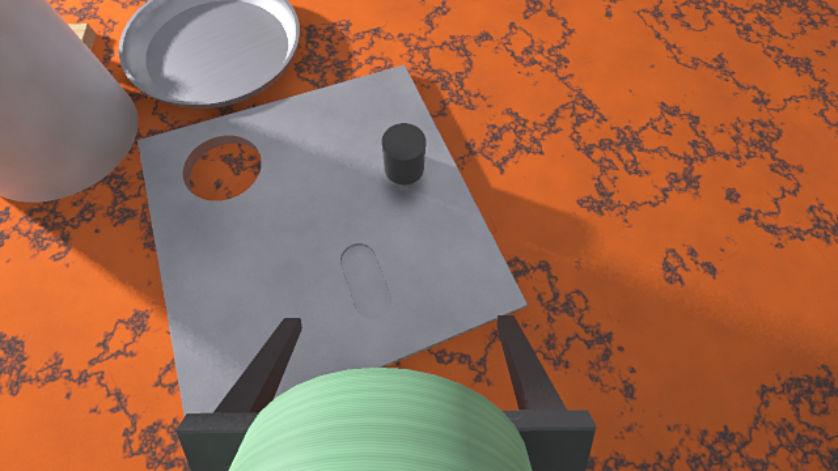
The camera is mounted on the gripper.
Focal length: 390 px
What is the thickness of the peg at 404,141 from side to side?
Approx. 2.7 cm.

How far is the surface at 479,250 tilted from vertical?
Approx. 90°.

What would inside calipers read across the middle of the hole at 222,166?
Approx. 5.0 cm.

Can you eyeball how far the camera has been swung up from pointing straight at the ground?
Approx. 22°.

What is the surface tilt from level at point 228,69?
Approx. 0°.

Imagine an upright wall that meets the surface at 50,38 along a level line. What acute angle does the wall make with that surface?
Approx. 2°.

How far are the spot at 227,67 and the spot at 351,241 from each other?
Approx. 17.6 cm.

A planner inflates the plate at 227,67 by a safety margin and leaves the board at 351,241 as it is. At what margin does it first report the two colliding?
Approx. 0.7 cm.

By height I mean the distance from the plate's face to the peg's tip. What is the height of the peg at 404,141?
Approx. 2.9 cm.

